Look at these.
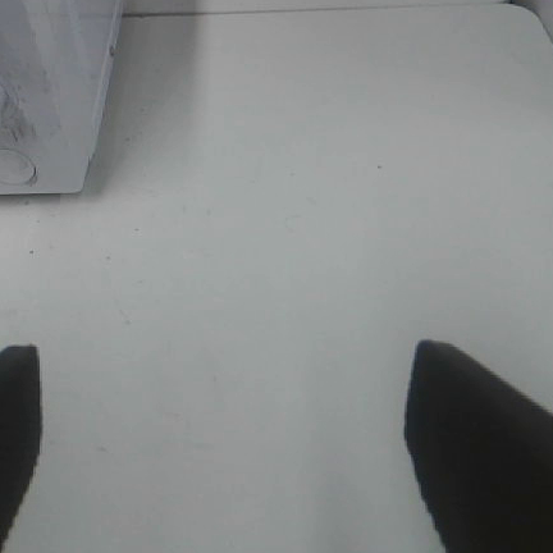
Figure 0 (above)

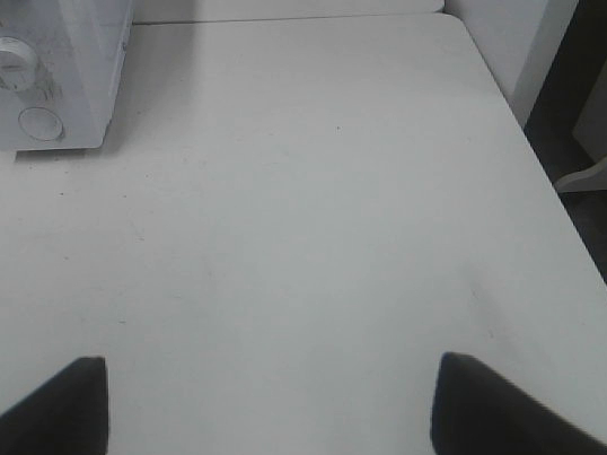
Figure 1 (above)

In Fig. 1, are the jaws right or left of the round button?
Right
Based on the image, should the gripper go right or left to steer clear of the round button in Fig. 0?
Right
